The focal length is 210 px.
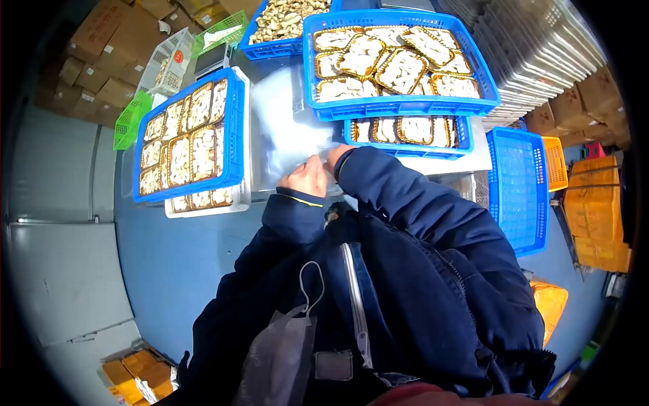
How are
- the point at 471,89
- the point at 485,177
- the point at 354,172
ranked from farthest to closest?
the point at 485,177, the point at 471,89, the point at 354,172

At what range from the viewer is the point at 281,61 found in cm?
75.6

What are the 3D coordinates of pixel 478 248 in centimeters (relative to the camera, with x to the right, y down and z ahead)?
(21.0, 6.9, 20.7)

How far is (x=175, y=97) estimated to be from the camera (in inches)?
25.41

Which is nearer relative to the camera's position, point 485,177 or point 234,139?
point 234,139

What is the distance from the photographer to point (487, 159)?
0.589 m

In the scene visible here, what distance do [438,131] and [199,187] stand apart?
0.785m

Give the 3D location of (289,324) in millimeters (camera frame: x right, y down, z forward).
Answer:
(-28, 125, 174)

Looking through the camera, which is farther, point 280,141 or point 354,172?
point 280,141

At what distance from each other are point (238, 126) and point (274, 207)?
1.337 feet

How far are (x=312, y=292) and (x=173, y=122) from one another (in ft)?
2.684

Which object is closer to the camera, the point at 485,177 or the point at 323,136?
the point at 323,136

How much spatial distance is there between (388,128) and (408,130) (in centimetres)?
6.6

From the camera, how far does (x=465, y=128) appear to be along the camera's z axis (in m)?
0.527

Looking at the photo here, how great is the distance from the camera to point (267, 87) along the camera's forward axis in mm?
737

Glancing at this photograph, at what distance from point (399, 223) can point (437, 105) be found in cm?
41.0

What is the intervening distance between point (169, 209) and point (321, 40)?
0.903 metres

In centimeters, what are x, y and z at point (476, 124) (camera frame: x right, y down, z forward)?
(60.7, -27.3, 59.4)

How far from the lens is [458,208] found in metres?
0.268

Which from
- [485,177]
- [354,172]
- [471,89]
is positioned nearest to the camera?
[354,172]

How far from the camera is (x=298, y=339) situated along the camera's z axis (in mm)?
153

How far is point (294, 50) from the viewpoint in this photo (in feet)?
2.364

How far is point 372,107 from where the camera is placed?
53.7 cm
